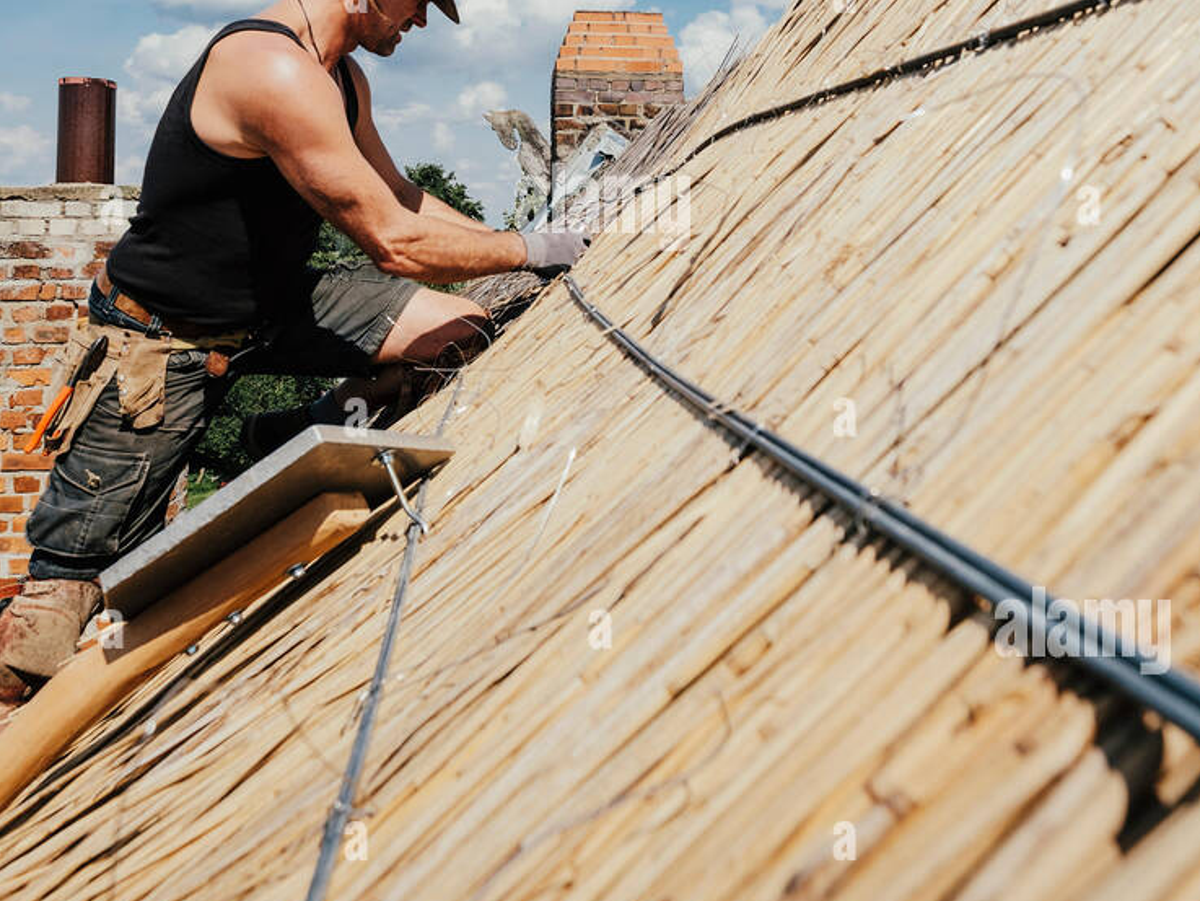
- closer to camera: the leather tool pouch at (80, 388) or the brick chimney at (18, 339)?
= leather tool pouch
